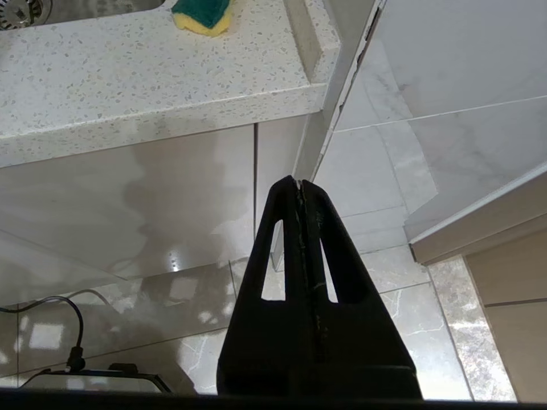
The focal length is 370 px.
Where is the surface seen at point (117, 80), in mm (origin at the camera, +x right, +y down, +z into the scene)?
(-120, -96, 274)

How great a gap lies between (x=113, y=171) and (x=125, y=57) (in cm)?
13.2

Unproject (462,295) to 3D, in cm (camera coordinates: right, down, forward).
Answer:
(50.1, 24.0, 97.3)

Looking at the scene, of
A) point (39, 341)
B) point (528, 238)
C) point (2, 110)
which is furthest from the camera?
point (39, 341)

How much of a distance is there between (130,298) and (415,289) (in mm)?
770

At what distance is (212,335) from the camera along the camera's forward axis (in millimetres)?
973

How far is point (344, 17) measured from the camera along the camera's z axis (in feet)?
0.762

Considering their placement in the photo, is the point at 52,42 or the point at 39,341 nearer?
the point at 52,42

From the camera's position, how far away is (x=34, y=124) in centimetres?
26.1

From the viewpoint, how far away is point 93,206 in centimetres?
44.8

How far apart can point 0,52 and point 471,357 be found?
1129 mm

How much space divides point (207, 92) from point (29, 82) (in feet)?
0.451

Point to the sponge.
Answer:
(201, 15)

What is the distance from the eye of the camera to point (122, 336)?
0.960 meters

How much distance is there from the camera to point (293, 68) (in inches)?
11.02

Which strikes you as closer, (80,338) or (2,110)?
(2,110)

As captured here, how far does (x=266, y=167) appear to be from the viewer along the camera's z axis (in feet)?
1.452

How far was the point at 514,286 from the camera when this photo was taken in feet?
2.683
